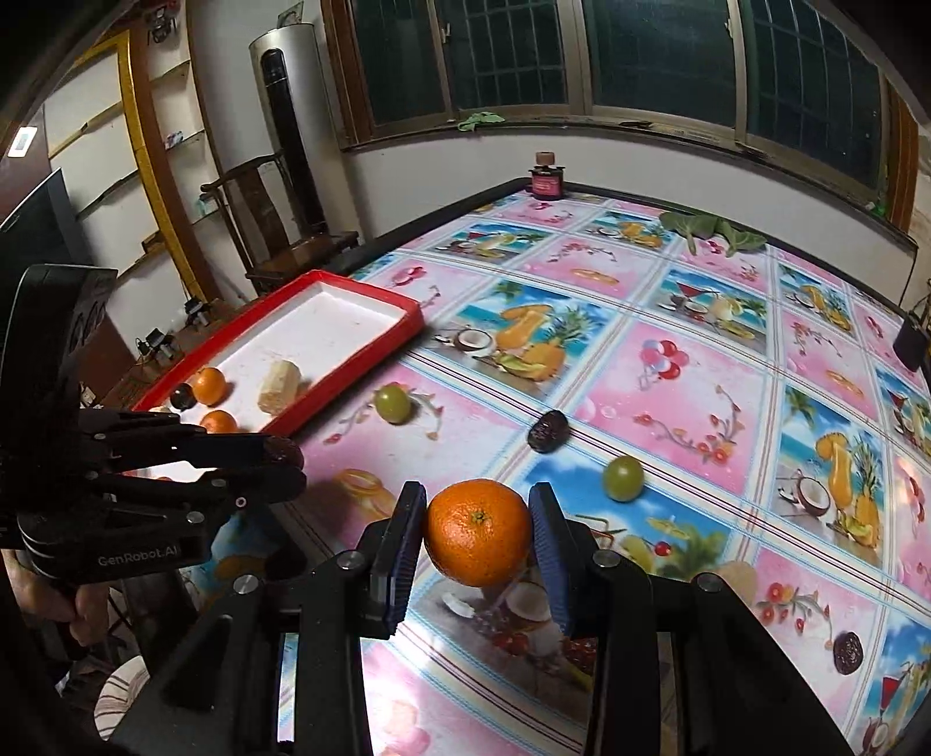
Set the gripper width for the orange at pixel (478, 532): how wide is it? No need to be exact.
I'd put it at 3 centimetres.

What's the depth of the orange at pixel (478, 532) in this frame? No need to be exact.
The camera is 10 centimetres from the orange at pixel (478, 532).

